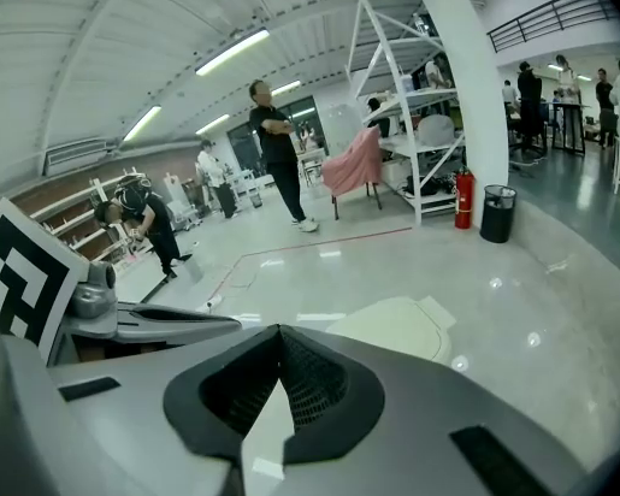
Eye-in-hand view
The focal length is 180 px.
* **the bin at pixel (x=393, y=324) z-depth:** 0.41 m
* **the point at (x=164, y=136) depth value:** 3.49 m
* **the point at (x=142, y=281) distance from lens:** 1.41 m
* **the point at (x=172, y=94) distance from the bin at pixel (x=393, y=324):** 4.07 m
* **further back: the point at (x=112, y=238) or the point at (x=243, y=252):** The point at (x=112, y=238)
